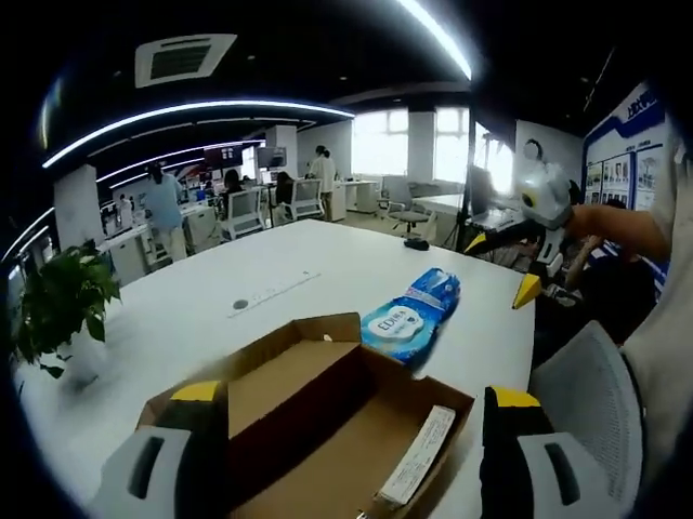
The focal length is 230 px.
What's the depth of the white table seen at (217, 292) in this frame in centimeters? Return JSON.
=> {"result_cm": 54.8}
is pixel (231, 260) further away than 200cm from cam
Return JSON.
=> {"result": false}
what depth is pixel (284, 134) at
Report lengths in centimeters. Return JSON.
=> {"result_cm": 496.1}
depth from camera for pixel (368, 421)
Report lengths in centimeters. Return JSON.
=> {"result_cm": 25.9}
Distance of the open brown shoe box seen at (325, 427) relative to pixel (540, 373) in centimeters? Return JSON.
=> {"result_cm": 36.5}
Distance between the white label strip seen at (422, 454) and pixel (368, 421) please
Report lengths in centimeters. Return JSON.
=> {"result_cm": 10.8}
